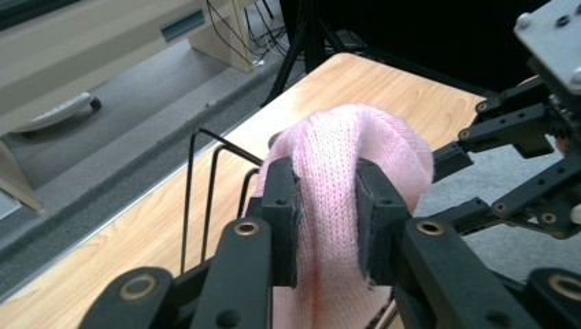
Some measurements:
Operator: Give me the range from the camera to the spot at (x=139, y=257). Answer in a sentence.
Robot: The distance between the lens and the spot at (x=139, y=257) is 13.5 inches.
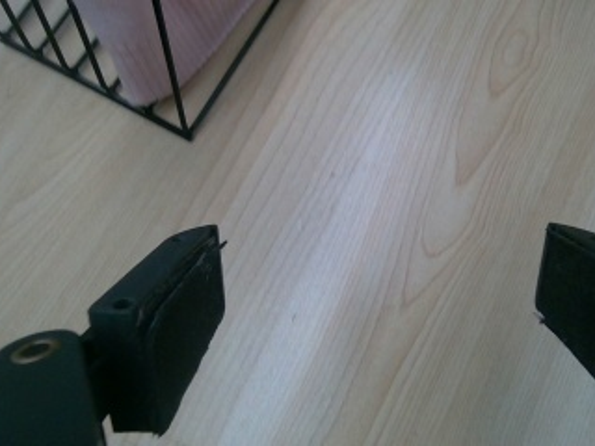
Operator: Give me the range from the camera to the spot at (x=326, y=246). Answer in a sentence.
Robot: The distance between the lens and the spot at (x=326, y=246) is 8.6 inches.
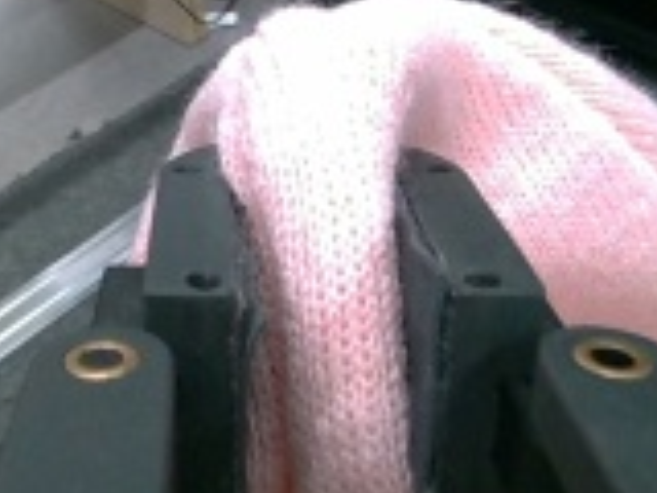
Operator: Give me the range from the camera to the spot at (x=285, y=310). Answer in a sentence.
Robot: The distance between the lens and the spot at (x=285, y=310) is 3.6 inches.
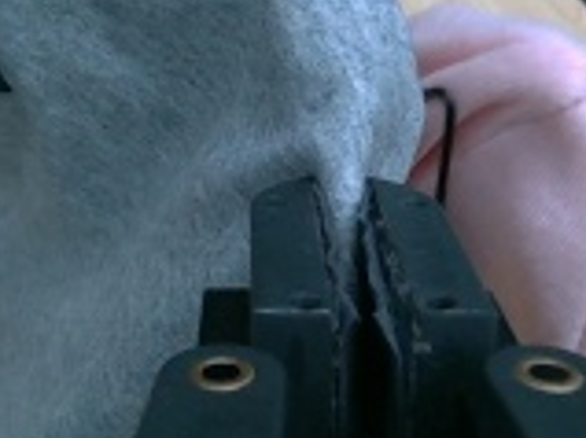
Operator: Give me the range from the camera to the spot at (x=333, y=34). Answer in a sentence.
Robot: The distance between the lens and the spot at (x=333, y=34) is 4.6 inches.
